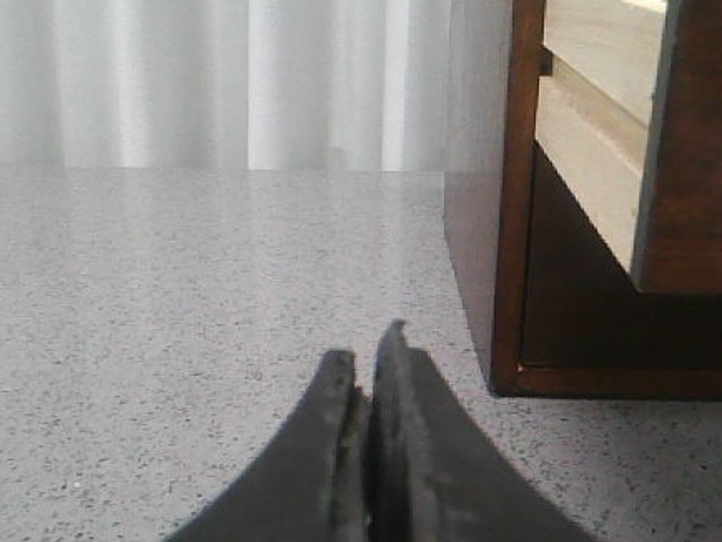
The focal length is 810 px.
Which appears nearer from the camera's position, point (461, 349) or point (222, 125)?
point (461, 349)

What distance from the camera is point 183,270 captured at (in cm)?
50.9

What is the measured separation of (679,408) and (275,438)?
0.301 metres

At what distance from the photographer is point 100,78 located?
74.7 cm

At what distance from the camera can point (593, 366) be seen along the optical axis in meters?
0.353

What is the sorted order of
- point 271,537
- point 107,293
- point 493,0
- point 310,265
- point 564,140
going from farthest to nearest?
1. point 310,265
2. point 107,293
3. point 493,0
4. point 564,140
5. point 271,537

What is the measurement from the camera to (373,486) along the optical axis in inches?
4.16

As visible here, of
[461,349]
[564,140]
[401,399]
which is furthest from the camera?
[461,349]

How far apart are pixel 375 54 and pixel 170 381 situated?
0.450 metres

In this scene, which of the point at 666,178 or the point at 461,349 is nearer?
the point at 666,178

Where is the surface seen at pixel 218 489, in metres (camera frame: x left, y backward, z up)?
(0.050, -0.295, -0.077)

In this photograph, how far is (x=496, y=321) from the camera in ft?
1.142

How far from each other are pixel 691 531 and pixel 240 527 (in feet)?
0.809

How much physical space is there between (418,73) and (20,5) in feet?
1.178

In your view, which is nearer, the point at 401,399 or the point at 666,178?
the point at 401,399

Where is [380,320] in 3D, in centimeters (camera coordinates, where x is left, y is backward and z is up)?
(-1.0, -43.8, -2.6)

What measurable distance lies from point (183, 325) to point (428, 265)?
6.53 inches

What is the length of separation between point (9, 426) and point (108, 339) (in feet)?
0.271

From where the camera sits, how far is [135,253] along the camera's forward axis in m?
0.539

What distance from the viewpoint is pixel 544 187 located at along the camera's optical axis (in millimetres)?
326

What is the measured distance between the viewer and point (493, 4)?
35.3 centimetres

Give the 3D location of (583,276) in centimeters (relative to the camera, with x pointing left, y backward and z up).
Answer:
(-9.2, -33.8, -0.2)

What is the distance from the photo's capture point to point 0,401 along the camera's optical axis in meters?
0.355
